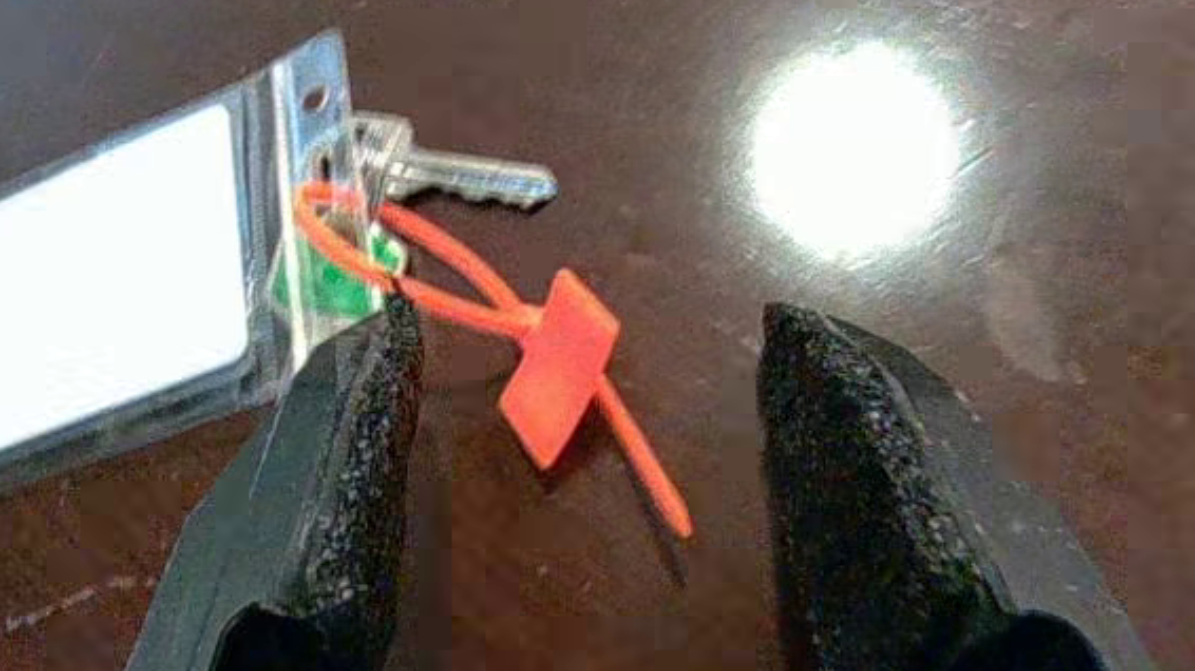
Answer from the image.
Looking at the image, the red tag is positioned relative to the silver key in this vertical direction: down.
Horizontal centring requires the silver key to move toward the right.
